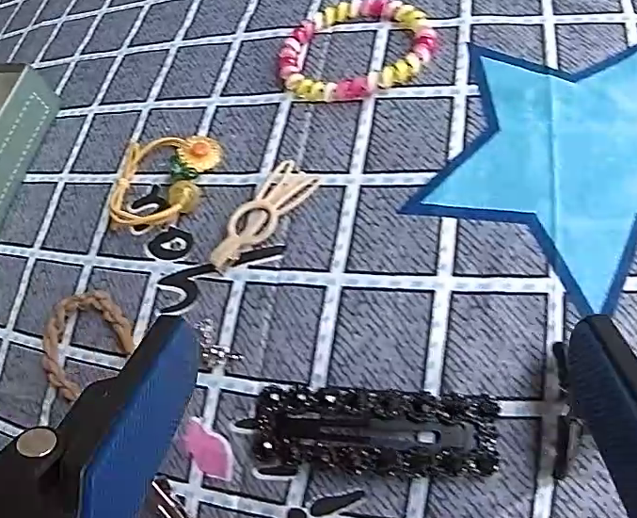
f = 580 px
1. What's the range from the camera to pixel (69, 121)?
30.1cm
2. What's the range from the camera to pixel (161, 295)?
23.3cm
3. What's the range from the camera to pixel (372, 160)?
23.1cm
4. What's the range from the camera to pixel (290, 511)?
18.0cm
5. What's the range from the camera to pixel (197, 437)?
20.3cm
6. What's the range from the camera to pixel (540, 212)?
20.0cm
